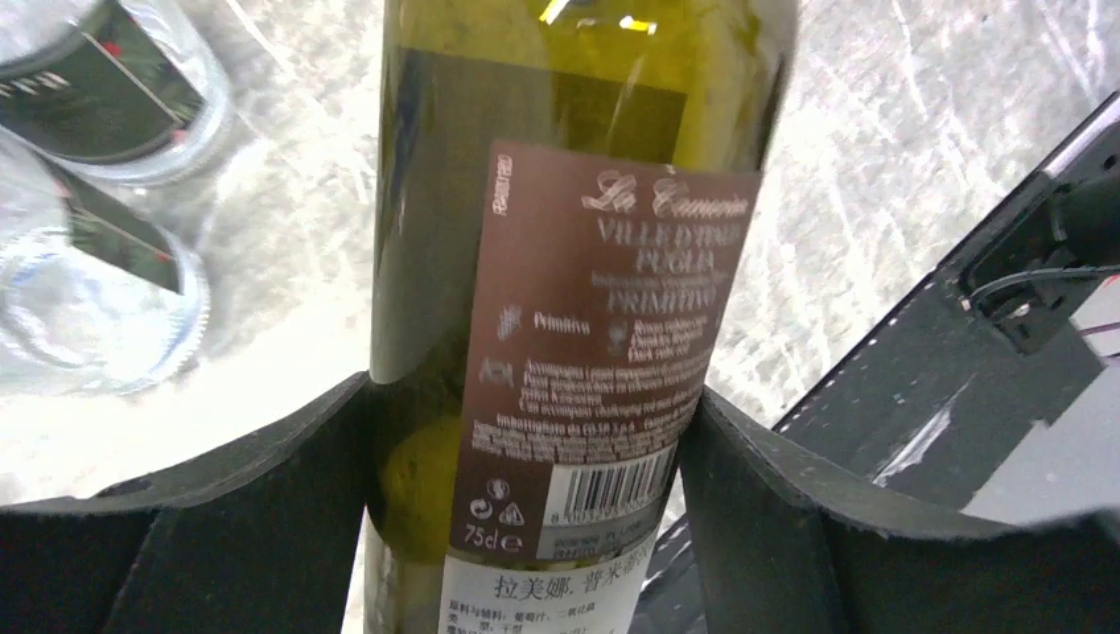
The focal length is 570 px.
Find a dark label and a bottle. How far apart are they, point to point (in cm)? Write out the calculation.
Dark label: pixel (99, 99), depth ≈ 22.2 cm
Bottle: pixel (581, 111), depth ≈ 7.7 cm
Difference across the image ≈ 19.3 cm
Depth difference = 22.2 − 7.7 = 14.5 cm
Total distance = √(difference across the image² + depth difference²) = √(19.3² + 14.5²) = 24.1 cm
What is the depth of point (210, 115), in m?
0.284
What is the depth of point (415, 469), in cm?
10.8
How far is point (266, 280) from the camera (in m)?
0.301
